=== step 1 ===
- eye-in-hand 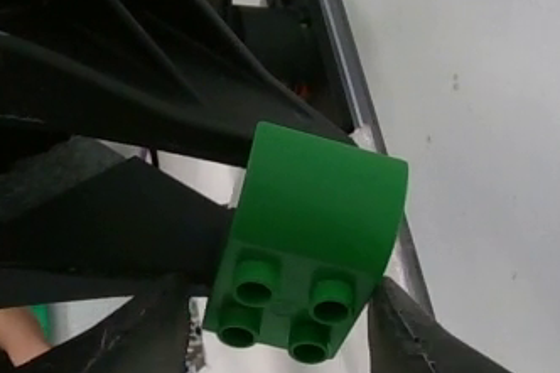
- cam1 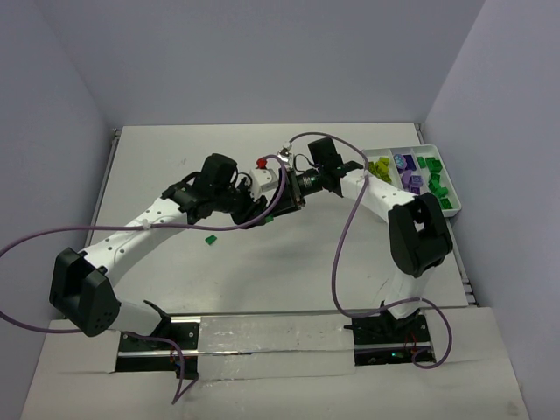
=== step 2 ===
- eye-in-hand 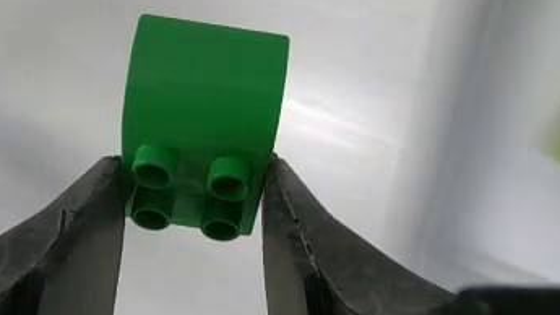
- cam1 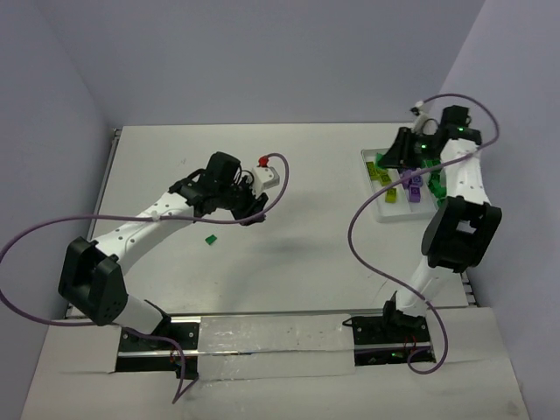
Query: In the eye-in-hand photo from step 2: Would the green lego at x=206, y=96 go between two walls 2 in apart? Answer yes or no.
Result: yes
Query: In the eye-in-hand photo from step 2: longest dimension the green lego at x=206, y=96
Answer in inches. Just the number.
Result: 1.8
